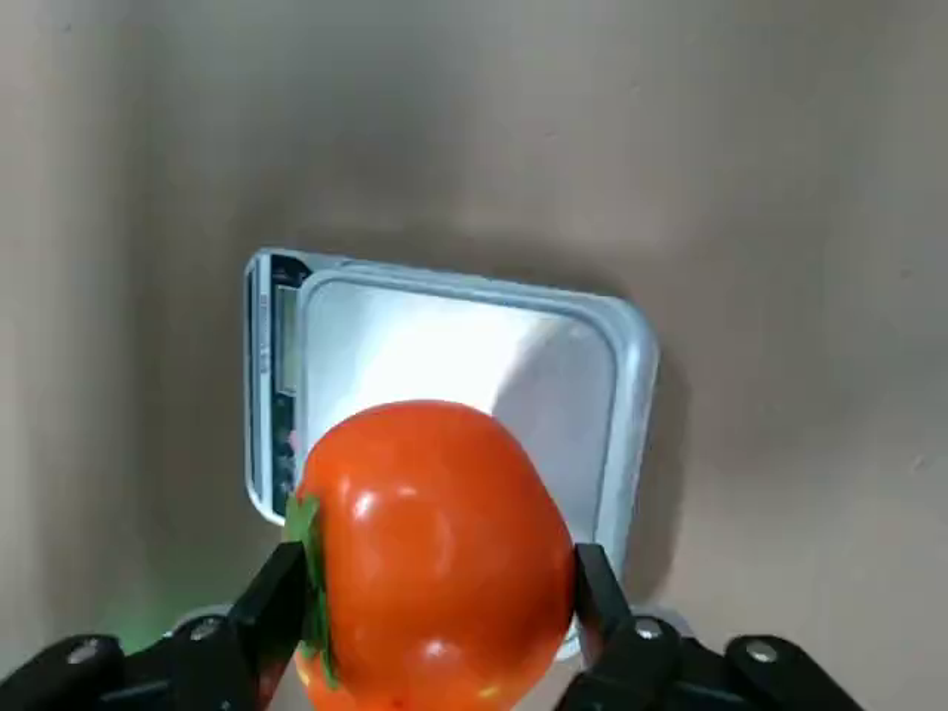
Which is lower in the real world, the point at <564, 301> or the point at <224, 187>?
It's the point at <224, 187>.

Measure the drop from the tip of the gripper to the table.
The drop is 98 mm.

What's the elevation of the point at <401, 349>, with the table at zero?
It's 39 mm up.

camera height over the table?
It's 219 mm up.

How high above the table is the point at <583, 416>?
It's 35 mm up.

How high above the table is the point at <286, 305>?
It's 27 mm up.

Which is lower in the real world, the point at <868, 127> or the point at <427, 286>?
The point at <868, 127> is lower.

